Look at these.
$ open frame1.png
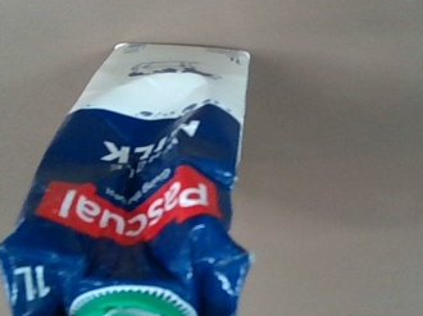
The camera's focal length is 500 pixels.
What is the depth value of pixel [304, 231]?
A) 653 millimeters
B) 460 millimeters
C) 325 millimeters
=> C
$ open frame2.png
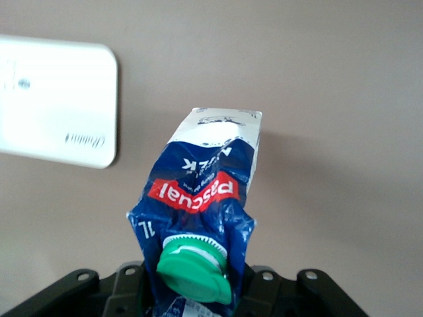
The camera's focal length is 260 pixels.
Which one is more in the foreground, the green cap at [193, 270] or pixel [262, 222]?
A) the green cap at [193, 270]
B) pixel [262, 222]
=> A
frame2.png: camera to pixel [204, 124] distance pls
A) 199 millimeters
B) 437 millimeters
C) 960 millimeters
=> A
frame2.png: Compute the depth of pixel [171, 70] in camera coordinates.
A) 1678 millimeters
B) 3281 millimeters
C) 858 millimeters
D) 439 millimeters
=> D
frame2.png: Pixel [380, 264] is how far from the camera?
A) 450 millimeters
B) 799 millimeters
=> A
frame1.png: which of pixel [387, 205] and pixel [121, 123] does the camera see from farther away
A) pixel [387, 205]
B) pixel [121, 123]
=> A
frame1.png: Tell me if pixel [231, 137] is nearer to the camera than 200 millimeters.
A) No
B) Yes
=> B
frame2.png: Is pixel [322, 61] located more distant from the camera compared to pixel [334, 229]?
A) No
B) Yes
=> A
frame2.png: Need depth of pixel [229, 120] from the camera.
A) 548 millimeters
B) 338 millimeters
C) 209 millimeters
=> C
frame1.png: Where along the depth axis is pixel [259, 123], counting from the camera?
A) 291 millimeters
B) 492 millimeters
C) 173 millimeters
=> A
